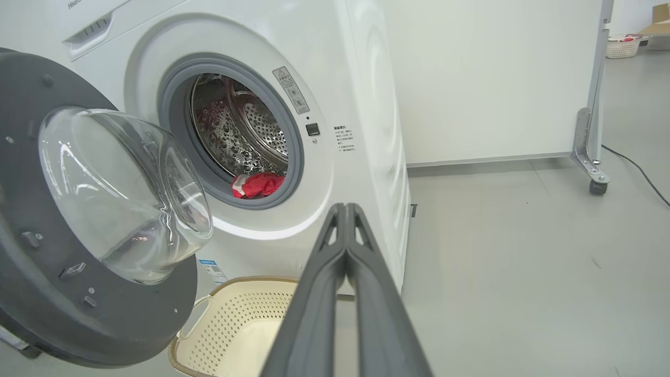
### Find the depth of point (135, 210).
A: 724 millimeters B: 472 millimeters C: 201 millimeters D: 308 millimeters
D

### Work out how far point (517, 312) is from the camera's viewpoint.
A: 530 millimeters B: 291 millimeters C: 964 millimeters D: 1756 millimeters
A

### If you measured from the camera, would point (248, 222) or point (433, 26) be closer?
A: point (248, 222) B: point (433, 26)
A

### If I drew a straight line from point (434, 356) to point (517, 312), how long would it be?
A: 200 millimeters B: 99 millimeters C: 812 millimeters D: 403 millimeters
A

